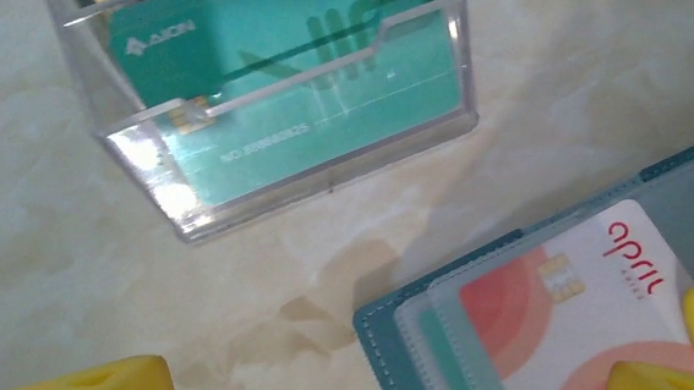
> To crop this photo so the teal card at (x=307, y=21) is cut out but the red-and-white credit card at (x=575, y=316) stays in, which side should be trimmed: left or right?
left
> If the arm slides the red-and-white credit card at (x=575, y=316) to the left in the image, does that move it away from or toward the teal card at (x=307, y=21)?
toward
